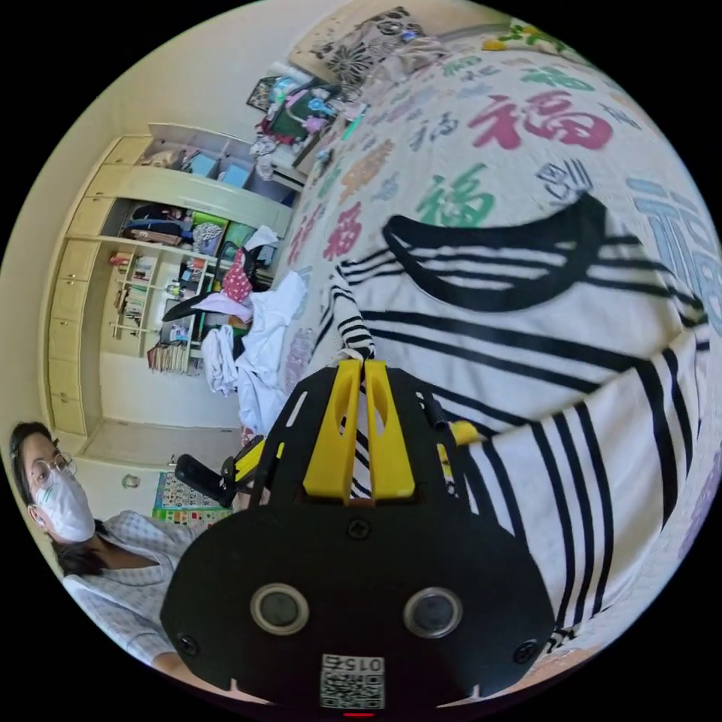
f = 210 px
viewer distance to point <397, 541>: 42 millimeters
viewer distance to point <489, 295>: 145 millimeters
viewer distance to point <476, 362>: 152 millimeters
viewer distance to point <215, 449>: 1995 millimeters
